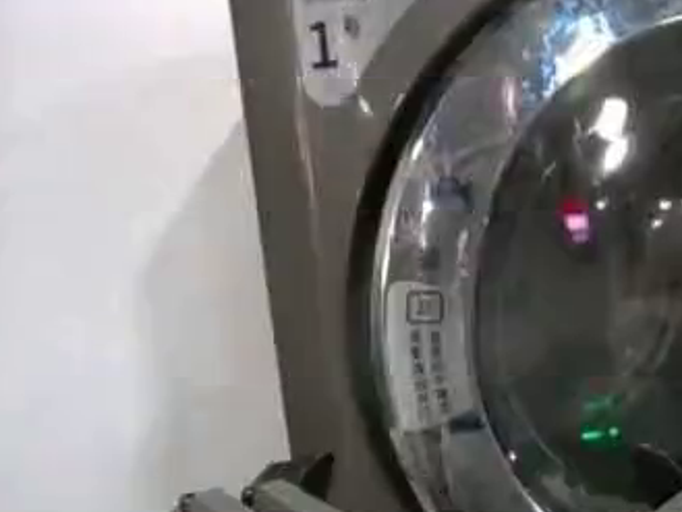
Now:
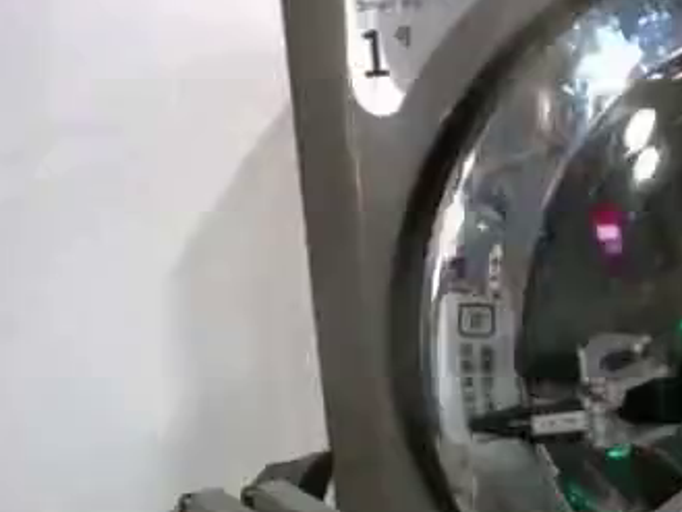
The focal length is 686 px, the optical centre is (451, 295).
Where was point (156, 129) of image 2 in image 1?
[120, 131]
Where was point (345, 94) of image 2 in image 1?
[294, 87]
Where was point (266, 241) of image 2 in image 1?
[235, 242]
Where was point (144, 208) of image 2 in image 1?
[110, 211]
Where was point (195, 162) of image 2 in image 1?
[162, 164]
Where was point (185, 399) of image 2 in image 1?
[157, 403]
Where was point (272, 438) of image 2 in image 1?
[247, 440]
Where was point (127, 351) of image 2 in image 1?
[96, 356]
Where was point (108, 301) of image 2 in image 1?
[76, 306]
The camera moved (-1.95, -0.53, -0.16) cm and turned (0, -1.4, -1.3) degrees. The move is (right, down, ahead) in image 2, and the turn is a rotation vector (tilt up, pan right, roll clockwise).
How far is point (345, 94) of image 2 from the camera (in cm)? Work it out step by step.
In image 1: (294, 87)
Lens distortion: small
Without the rotation = (294, 87) rotated by (0, 1.4, 1.3) degrees = (316, 85)
Parallax in x = 316 − 345 = -29 px
Pixels from centre = 316 − 451 = -135 px
Depth = (focal length × move right − pixels from centre × move ahead) / parallax = (686 × (-1.95) − (-135) × (-0.16)) / (-29) = (-1337.7 − 21.6) / (-29) = -1359.3 / (-29) = 46.9 cm
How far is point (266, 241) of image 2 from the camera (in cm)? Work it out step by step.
In image 1: (235, 242)
Lens distortion: small
Without the rotation = (235, 242) rotated by (0, 1.4, 1.3) degrees = (255, 238)
Parallax in x = 255 − 266 = -11 px
Pixels from centre = 255 − 451 = -196 px
Depth = (focal length × move right − pixels from centre × move ahead) / parallax = (686 × (-1.95) − (-196) × (-0.16)) / (-11) = (-1337.7 − 31.36) / (-11) = -1369.06 / (-11) = 124.5 cm
